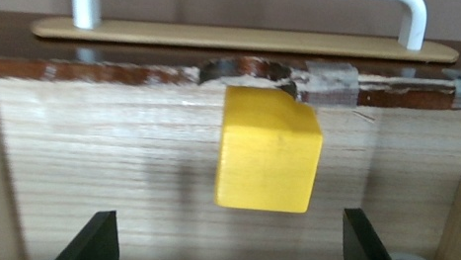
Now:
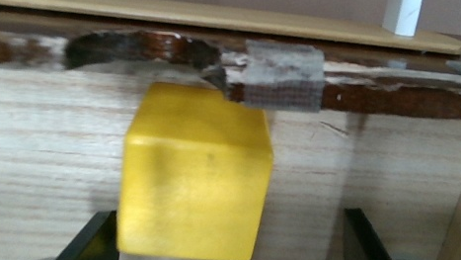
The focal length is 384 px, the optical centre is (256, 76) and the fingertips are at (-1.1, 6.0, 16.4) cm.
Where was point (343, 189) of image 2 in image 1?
[371, 162]
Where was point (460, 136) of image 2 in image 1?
out of view
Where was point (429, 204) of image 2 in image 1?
[440, 172]
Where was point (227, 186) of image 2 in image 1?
[291, 158]
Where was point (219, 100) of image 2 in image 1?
[279, 98]
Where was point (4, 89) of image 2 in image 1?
[121, 94]
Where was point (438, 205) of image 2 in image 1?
[447, 173]
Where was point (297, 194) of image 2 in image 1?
[335, 166]
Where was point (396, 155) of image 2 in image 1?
[412, 135]
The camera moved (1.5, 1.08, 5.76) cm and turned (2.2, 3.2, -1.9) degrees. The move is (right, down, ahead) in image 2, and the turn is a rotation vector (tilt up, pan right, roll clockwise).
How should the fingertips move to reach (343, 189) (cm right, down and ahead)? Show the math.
In image 1: (371, 162)
Lens distortion: small
Without the rotation = (371, 162) rotated by (-2.2, -3.2, 1.9) degrees = (346, 180)
Parallax in y = 180 - 189 = -9 px, too small to triangulate
Depth by eye ~ 19.2 cm
Right of the camera = (x - centre x) * depth / focal length = (343 - 256) * 19.2 / 384 = 4.3 cm
Down from the camera = (y - centre y) * depth / focal length = (189 - 76) * 19.2 / 384 = 5.6 cm
Offset = (right, down, depth) - fingertips = (4.3, 5.6, 19.2) - (-1.1, 6.0, 16.4) = (5.4, -0.4, 2.8) cm
Would the fingertips close on that exact spot? no
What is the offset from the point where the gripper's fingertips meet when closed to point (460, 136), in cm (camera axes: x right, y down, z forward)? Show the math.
In image 1: out of view, so can't triangulate
Depth by eye ~ 18.5 cm
Right of the camera ~ 10.0 cm
Down from the camera ~ 2.9 cm
Offset = (right, down, depth) - fingertips = (10.0, 2.9, 18.5) - (-1.1, 6.0, 16.4) = (11.1, -3.1, 2.1) cm
Would the fingertips close on that exact spot? no
